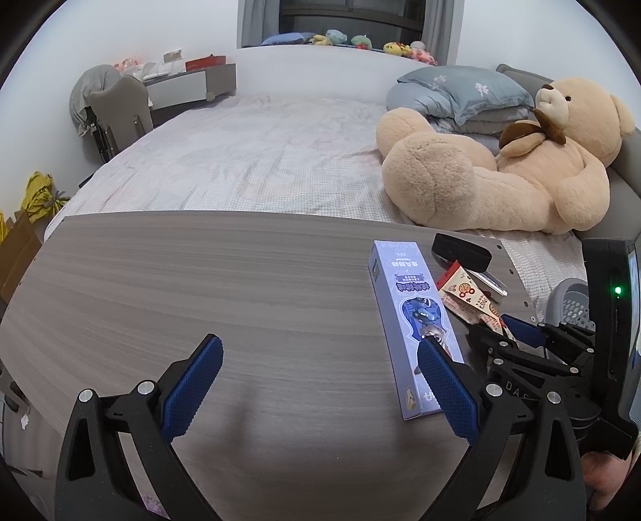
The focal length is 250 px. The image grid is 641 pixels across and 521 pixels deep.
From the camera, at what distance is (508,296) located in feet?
0.74

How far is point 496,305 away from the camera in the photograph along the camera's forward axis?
216mm

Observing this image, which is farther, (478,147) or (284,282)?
(478,147)

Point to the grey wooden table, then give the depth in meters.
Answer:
[200, 281], 0.214 meters

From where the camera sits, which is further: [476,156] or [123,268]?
[476,156]

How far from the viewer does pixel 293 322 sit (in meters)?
0.20

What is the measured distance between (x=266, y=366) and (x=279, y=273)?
0.09m

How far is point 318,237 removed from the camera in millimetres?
265

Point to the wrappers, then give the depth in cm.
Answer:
(468, 297), 19.6 cm

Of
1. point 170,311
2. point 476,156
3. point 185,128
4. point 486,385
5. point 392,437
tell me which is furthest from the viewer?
point 185,128

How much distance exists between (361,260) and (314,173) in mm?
392

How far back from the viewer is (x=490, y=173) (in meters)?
0.43

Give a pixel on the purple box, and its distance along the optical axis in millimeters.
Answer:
[409,320], 166 millimeters

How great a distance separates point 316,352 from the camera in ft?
0.59

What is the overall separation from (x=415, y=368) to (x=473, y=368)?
7.8 cm

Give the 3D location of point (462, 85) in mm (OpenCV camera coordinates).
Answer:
(597, -775, 693)

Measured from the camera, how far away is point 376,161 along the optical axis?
651 mm

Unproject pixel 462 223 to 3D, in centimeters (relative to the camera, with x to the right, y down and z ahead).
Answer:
(26.3, -8.4, 40.1)

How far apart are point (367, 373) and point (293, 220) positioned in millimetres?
186

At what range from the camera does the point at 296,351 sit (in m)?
0.18
